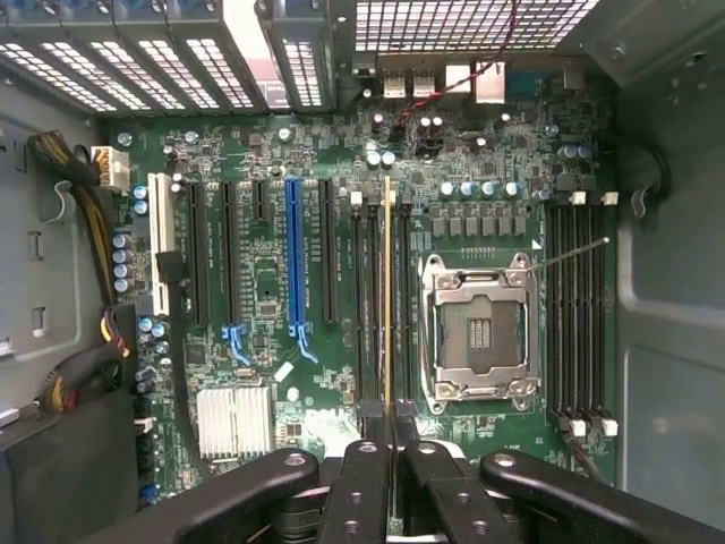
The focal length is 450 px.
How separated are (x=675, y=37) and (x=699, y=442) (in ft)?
0.646

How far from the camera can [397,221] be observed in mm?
285

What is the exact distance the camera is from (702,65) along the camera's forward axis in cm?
20.5

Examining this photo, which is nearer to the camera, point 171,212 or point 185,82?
point 185,82

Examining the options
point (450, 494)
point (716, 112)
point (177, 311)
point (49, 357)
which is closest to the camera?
point (450, 494)

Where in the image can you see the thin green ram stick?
[386,283]

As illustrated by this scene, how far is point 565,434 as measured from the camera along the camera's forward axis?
0.900ft

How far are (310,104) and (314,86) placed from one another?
28mm

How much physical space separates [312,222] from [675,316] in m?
0.217

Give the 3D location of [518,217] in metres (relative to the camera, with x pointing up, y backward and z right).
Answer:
(0.039, -0.286, 0.101)

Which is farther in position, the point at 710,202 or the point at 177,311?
the point at 177,311

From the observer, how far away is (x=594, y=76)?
27.9 cm

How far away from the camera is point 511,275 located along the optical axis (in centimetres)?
28.4

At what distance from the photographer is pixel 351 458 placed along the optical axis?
0.338ft

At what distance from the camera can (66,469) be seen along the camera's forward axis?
0.202m

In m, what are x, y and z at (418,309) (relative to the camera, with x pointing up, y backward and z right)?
(-0.021, -0.288, 0.037)

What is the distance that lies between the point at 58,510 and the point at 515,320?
26.4cm

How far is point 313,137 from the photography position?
11.18 inches
